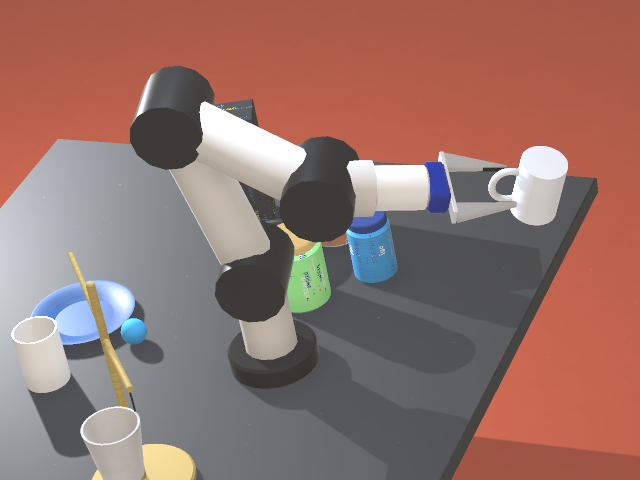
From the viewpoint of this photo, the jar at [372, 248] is 3.67 m away.
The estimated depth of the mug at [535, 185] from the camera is 3.32 m.
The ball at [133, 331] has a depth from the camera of 3.66 m.
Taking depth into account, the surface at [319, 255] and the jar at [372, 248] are 0.08 m apart.
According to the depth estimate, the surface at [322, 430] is 3.43 m from the camera.
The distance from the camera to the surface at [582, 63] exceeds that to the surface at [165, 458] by 1.99 m.
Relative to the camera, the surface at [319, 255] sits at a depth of 3.64 m.
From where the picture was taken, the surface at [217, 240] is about 3.42 m away.
